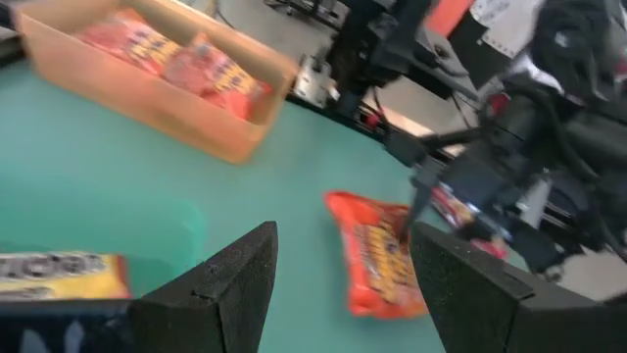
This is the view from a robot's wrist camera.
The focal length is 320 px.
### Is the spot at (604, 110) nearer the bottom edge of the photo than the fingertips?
No.

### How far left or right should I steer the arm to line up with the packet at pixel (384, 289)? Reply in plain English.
5.1 cm right.

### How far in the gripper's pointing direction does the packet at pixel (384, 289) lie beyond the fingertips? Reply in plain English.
Still 13.9 cm.

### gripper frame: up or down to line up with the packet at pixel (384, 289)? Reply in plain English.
You'd move down.

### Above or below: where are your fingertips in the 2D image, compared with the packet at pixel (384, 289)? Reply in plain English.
The fingertips appear above the packet at pixel (384, 289) in the 2D image.

